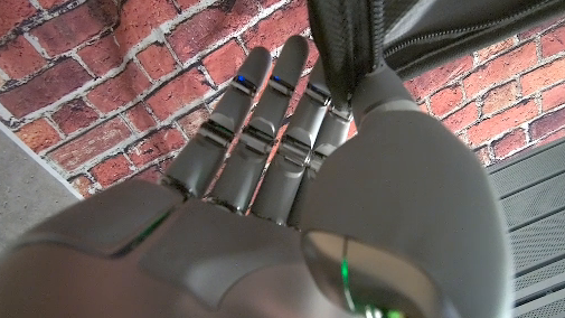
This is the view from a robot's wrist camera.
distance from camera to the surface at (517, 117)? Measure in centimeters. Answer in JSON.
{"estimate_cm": 63.7}
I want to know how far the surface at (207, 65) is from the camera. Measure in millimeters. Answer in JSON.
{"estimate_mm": 518}
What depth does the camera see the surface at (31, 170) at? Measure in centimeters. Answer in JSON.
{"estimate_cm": 59.3}
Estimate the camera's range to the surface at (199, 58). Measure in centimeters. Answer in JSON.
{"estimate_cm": 51.2}
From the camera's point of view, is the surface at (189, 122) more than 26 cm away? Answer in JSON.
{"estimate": true}
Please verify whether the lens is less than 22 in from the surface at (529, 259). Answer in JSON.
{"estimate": false}
